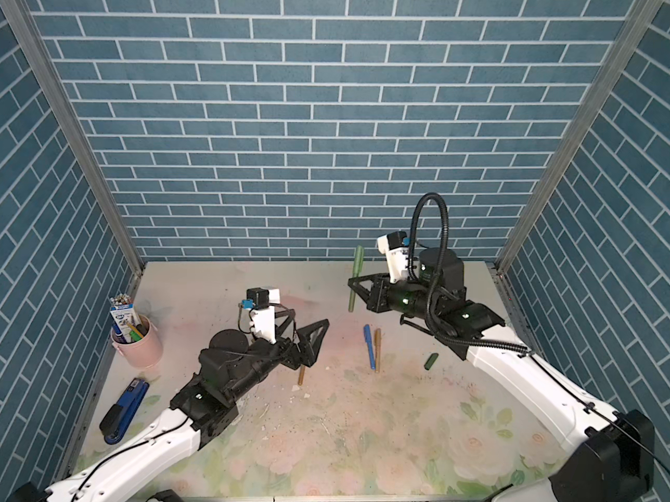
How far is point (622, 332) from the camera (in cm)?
80.0
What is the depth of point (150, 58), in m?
0.81
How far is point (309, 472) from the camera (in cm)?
83.6
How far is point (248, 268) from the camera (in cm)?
125.8
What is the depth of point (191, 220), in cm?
113.0
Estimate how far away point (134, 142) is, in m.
0.95
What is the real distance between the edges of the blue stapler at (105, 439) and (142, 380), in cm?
14.8
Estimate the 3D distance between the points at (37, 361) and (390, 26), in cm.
99.7
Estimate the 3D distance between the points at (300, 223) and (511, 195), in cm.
60.0
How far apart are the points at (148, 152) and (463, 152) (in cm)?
80.2
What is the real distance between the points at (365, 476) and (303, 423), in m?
0.18
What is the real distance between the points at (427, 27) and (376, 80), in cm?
13.1
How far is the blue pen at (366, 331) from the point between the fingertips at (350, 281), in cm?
33.1
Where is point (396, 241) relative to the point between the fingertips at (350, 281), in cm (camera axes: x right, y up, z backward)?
7.2, 6.8, 8.9
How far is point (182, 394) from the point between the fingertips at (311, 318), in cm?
26.5
